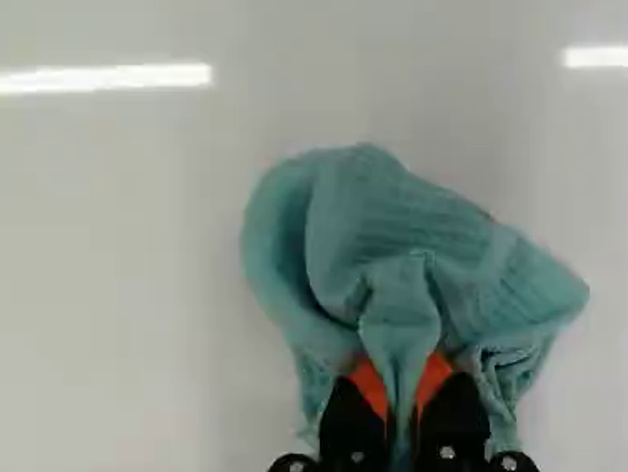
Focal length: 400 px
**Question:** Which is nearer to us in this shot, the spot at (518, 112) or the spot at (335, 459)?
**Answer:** The spot at (335, 459).

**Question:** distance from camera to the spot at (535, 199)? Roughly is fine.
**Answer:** 8 inches.

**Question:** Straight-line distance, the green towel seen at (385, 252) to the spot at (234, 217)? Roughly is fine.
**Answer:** 3 inches.

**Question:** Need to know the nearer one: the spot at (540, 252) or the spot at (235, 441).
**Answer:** The spot at (540, 252).

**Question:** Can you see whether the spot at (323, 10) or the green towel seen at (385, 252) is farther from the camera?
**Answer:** The spot at (323, 10).

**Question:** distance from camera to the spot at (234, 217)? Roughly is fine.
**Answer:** 9 inches.

